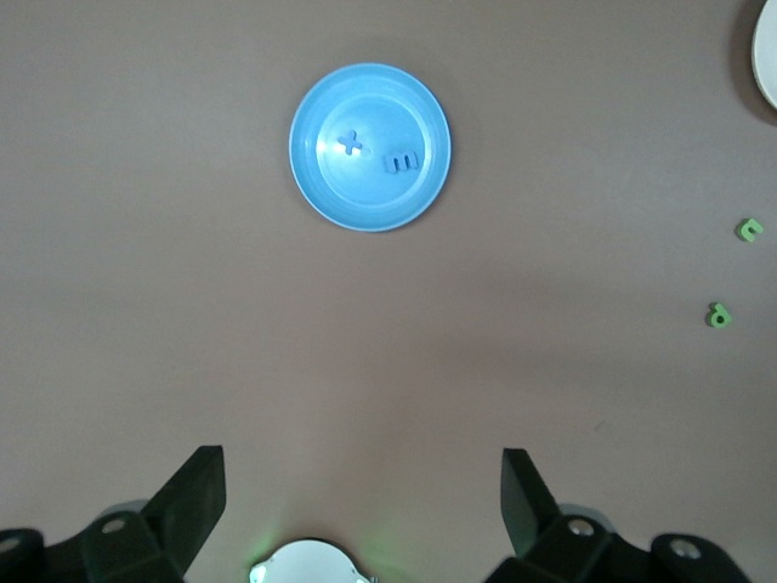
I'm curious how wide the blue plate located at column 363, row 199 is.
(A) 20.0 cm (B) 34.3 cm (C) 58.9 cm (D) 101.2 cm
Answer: A
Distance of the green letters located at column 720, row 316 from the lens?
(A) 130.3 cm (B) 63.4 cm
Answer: B
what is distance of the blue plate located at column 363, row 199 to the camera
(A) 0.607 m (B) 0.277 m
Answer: A
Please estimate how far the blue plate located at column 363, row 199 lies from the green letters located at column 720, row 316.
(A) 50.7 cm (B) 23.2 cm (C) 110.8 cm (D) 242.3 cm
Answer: A
